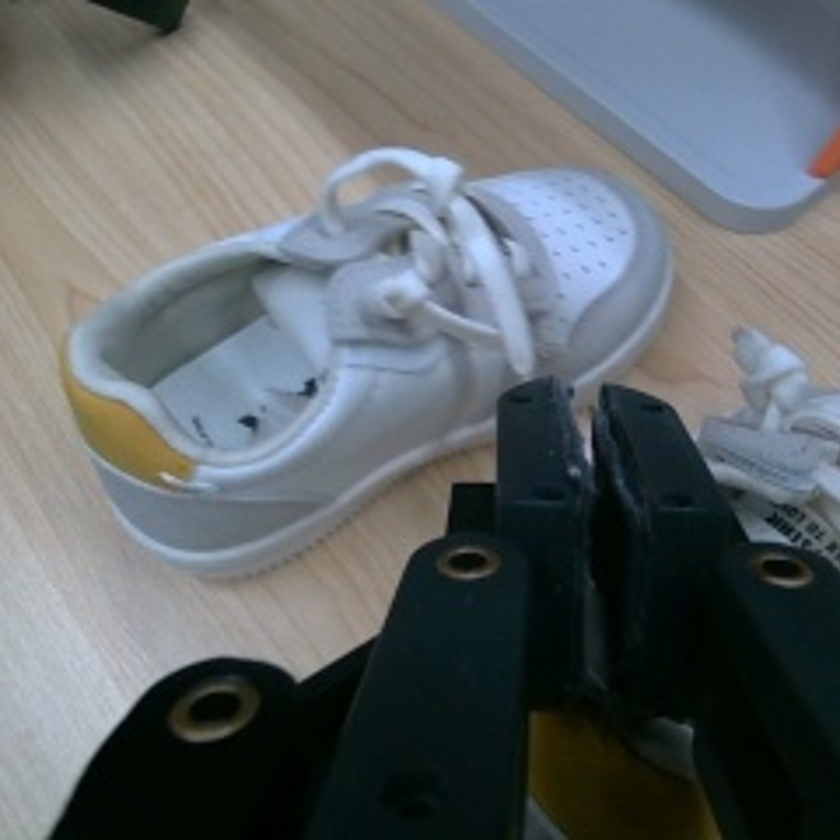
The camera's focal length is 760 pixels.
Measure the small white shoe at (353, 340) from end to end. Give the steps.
Physical size: about 14.9 cm
Edge pixels: (101, 477), (630, 190)
Size in the image = sqrt((630 - 101)^2 + (477 - 190)^2) = 602 px
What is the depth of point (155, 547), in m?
0.17
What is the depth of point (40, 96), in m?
0.27
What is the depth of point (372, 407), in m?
0.16
